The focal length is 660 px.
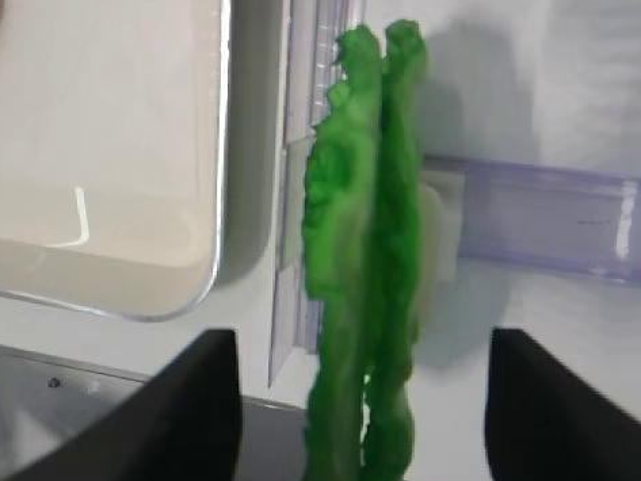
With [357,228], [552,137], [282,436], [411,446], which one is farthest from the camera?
[282,436]

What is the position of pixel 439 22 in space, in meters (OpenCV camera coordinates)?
(0.036, -0.066, 0.199)

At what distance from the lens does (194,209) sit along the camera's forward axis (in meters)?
0.237

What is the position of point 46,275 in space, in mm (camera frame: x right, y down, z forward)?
(-97, 12, 243)

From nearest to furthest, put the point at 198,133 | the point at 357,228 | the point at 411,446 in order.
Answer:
the point at 357,228 < the point at 411,446 < the point at 198,133

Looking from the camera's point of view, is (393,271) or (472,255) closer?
(393,271)

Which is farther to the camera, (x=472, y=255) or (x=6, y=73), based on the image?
(x=6, y=73)

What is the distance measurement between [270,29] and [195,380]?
14.5 centimetres

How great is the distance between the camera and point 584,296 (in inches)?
8.32

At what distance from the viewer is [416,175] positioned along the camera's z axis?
0.125 m

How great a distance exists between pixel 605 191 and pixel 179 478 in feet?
0.527

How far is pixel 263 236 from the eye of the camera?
23.5 centimetres

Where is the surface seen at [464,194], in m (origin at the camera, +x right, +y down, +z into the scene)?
(0.046, -0.015, 0.211)

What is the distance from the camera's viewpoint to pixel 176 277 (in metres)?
0.240

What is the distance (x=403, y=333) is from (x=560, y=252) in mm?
110

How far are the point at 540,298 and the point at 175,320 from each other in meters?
0.134

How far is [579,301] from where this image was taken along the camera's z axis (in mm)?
212

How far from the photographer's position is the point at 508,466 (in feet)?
0.347

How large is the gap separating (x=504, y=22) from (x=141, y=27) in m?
0.117

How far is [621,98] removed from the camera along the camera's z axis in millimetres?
191

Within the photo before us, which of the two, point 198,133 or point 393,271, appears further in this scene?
point 198,133

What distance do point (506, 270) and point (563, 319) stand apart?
2.5 centimetres

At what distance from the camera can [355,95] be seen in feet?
0.377
